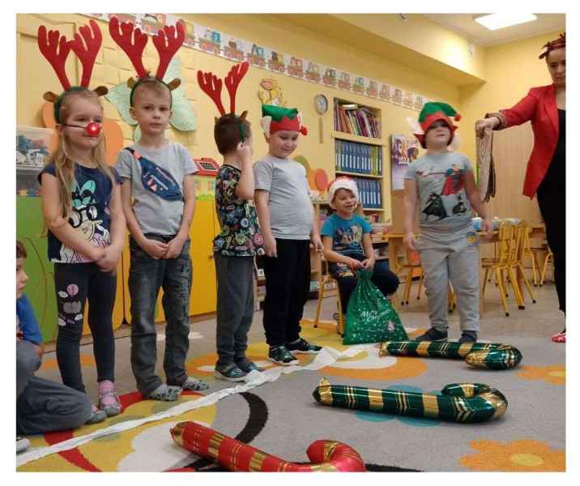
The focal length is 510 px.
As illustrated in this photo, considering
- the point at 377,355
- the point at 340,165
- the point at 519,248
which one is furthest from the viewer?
the point at 340,165

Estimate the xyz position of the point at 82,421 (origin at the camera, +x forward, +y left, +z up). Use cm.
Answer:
(151, 62, -53)

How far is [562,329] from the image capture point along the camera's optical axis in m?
2.82

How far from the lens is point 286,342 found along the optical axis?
2477mm

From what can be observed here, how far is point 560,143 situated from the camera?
7.55 ft

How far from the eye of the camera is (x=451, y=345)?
2229 mm

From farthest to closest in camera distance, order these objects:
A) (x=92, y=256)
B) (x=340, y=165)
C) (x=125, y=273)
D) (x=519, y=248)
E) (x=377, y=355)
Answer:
1. (x=340, y=165)
2. (x=519, y=248)
3. (x=125, y=273)
4. (x=377, y=355)
5. (x=92, y=256)

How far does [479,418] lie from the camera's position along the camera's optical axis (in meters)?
1.44

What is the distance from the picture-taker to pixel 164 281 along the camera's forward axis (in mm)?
1869

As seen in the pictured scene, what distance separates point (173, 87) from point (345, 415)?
1307 millimetres

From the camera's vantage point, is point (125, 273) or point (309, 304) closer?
point (125, 273)

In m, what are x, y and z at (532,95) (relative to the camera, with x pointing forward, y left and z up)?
(2.41, -1.15, 0.70)

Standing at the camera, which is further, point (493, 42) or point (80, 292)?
point (493, 42)

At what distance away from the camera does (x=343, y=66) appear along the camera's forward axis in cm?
530

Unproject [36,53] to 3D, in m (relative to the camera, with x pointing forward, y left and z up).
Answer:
(3.04, 1.52, 1.13)

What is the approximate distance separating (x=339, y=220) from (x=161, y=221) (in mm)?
1411

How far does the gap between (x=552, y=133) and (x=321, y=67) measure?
311cm

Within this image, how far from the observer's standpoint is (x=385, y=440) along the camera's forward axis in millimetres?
1355

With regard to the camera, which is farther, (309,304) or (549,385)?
(309,304)

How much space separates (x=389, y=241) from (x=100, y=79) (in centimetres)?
250

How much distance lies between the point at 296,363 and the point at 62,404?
3.30ft

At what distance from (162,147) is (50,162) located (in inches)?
15.8

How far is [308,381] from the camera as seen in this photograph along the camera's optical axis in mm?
1953
